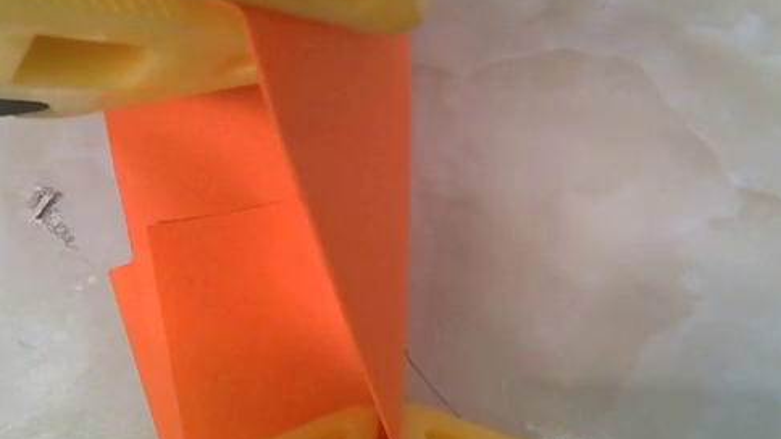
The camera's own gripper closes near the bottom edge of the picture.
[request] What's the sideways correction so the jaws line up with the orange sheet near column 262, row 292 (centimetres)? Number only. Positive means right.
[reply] -2.1
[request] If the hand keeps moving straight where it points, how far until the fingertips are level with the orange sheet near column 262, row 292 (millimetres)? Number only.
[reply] 17
